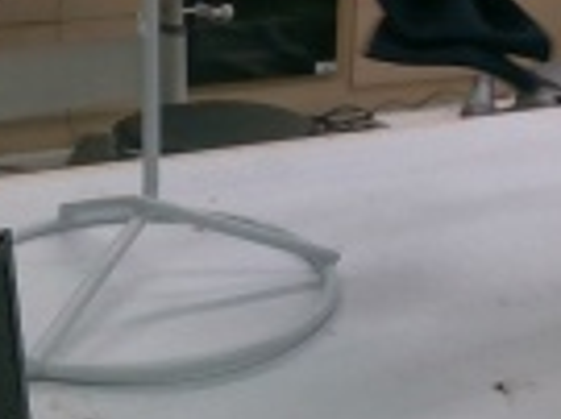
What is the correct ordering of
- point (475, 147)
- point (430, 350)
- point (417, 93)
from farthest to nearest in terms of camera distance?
1. point (417, 93)
2. point (475, 147)
3. point (430, 350)

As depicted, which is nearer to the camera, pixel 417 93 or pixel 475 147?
pixel 475 147

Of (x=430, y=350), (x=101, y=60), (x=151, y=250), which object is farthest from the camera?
(x=101, y=60)

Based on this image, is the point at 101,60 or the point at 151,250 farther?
the point at 101,60

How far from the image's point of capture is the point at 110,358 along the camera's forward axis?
28.9 cm

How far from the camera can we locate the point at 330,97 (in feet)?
8.223

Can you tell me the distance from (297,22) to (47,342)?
85.71 inches

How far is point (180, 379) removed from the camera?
278 millimetres

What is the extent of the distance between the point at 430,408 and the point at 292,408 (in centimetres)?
4.1

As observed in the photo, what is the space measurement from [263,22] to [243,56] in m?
0.101

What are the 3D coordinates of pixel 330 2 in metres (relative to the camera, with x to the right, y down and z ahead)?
(0.134, -0.551, 2.422)

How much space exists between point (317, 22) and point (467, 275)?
2.118m

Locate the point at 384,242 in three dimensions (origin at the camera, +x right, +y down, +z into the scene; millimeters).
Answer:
(47, 15, 405)

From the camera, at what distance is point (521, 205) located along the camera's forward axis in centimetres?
46.7

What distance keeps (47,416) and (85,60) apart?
153.4cm

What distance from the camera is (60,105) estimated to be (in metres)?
1.723

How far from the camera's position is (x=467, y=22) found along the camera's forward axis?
30.8cm

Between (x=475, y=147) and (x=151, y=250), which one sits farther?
(x=475, y=147)

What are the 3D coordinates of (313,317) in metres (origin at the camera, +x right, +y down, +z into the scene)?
(0.012, 0.038, 0.315)

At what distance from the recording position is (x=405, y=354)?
30.0cm

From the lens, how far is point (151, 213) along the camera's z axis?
40.4cm

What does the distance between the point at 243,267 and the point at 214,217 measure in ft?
0.105

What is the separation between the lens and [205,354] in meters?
0.295
